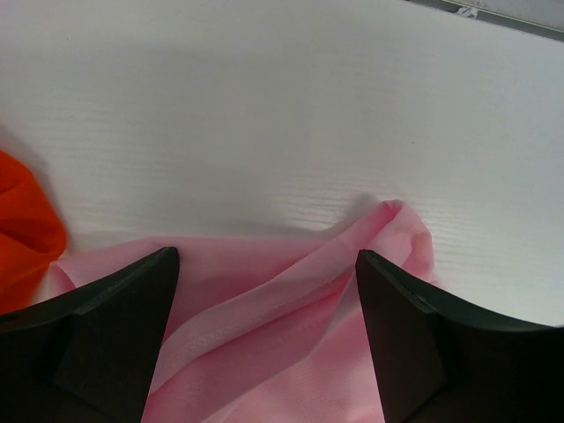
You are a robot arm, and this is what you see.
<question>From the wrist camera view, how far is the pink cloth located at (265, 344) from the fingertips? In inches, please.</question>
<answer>1.6</answer>
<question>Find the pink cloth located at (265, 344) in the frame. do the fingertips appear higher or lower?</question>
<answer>higher</answer>
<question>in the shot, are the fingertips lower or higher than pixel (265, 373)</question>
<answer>higher</answer>
